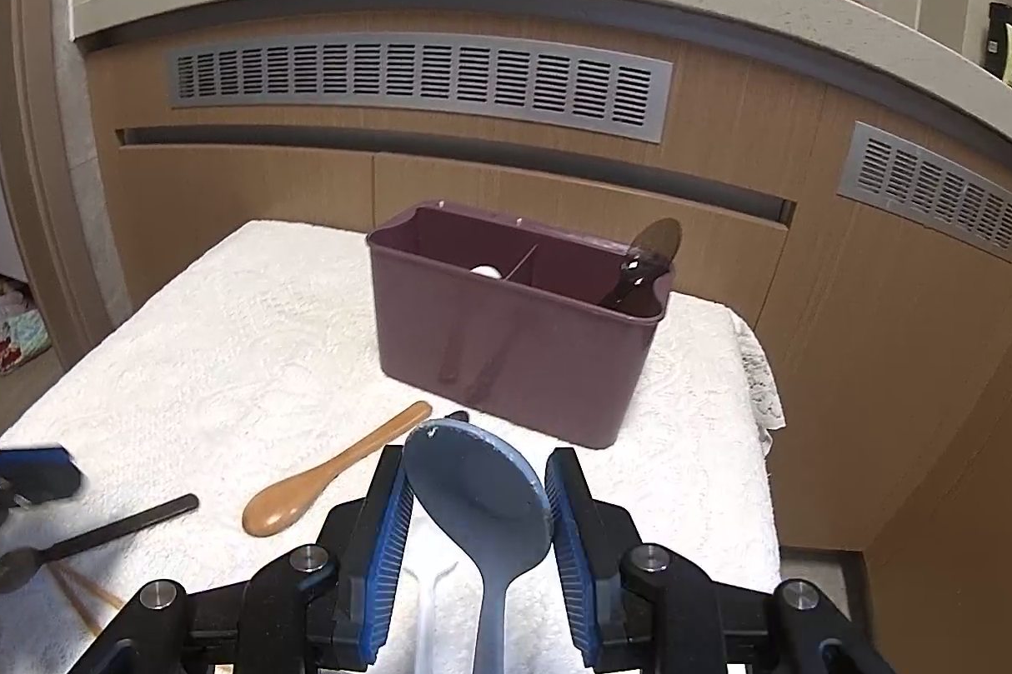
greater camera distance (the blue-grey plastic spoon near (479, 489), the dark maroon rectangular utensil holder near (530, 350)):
The dark maroon rectangular utensil holder.
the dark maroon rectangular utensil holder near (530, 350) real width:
17.6 cm.
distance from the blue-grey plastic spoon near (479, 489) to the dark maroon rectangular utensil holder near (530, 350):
19.8 cm.
